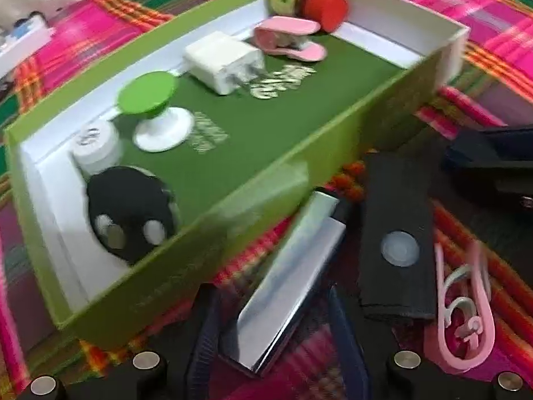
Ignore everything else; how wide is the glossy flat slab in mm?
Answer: I'd estimate 20 millimetres.
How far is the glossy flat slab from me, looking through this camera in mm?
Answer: Roughly 120 millimetres.
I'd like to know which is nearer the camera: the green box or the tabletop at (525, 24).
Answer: It's the green box.
